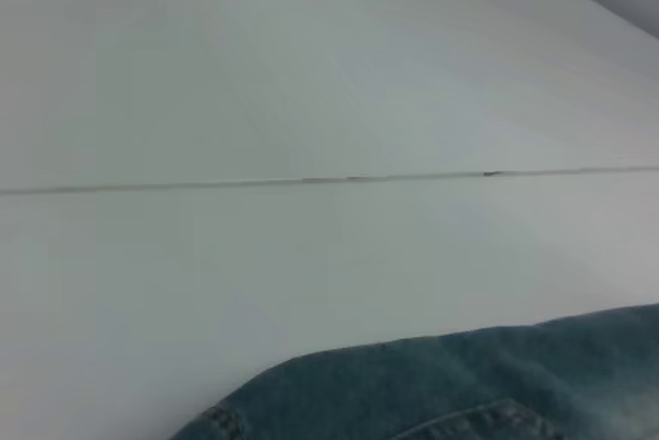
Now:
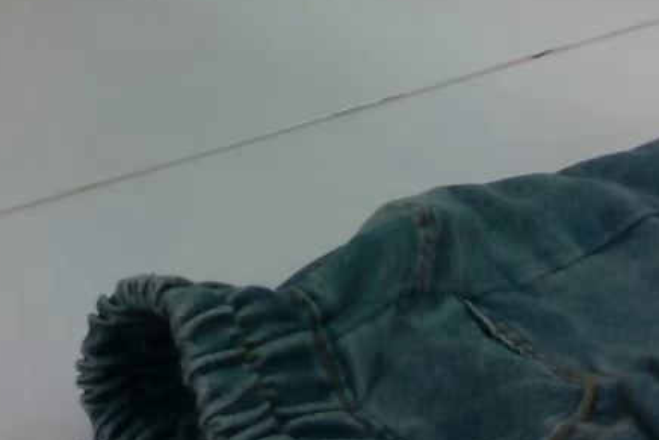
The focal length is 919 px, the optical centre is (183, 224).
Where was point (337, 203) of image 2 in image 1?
[288, 270]
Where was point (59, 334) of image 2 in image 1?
[22, 331]
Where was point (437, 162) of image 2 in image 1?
[381, 254]
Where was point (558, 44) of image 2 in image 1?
[507, 167]
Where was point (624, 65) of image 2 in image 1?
[557, 206]
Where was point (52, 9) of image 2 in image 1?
out of view
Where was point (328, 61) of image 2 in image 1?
[307, 122]
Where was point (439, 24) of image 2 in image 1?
[410, 114]
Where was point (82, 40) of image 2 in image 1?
[87, 27]
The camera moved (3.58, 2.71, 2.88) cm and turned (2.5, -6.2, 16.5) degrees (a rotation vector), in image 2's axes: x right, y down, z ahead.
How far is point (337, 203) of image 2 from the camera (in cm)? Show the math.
In image 1: (288, 270)
Lens distortion: small
With the camera's turn undone = (288, 270) rotated by (-2.5, 6.2, -16.5) degrees = (404, 264)
Disparity in x = 404 - 337 = 67 px
Pixels from centre = 404 - 183 = 221 px
Depth = (focal length * move right - pixels from centre * move ahead) / disparity = (919 * 3.58 - 221 * 2.88) / 67 = (3290.02 - 636.48) / 67 = 2653.54 / 67 = 39.6 cm
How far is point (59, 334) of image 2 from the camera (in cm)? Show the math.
In image 1: (22, 331)
Lens distortion: small
With the camera's turn undone = (22, 331) rotated by (-2.5, 6.2, -16.5) degrees = (163, 397)
Disparity in x = 163 - 59 = 104 px
Pixels from centre = 163 - 183 = -20 px
Depth = (focal length * move right - pixels from centre * move ahead) / disparity = (919 * 3.58 - (-20) * 2.88) / 104 = (3290.02 - (-57.6)) / 104 = 3347.62 / 104 = 32.2 cm
